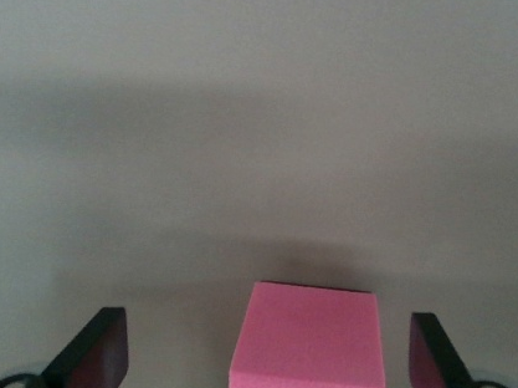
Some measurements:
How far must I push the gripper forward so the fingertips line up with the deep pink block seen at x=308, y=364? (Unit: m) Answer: Still 0.022 metres.
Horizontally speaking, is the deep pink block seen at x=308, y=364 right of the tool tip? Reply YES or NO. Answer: YES
